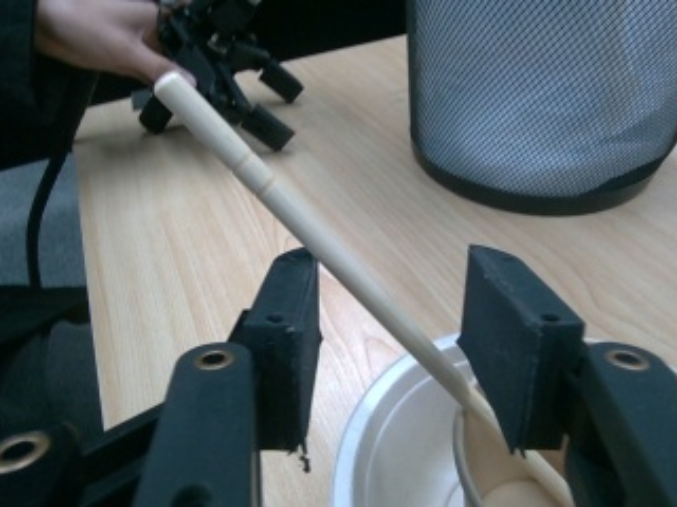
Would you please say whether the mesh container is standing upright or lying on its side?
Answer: Standing upright.
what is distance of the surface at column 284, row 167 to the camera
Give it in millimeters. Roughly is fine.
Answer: Around 378 mm
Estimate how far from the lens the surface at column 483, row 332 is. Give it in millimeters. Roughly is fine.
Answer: Around 93 mm
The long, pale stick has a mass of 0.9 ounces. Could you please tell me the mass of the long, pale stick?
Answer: The long, pale stick has a mass of 0.9 ounces.
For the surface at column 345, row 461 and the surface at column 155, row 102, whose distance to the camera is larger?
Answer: The surface at column 155, row 102
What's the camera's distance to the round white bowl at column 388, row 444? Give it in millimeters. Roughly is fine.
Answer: Around 163 mm
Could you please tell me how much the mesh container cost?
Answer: I can't tell its price.
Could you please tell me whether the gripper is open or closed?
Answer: The gripper is open.
